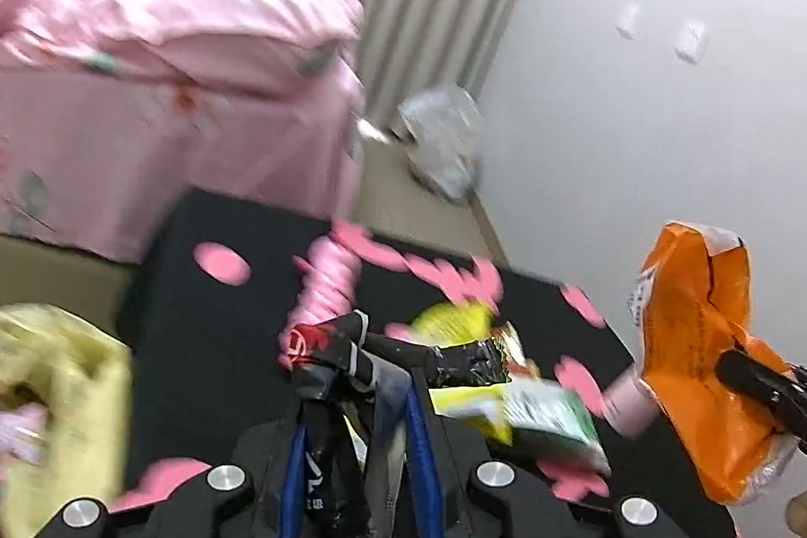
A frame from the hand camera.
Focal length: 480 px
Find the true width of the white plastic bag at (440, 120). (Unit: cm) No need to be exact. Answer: 32
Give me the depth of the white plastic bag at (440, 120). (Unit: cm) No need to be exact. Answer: 184
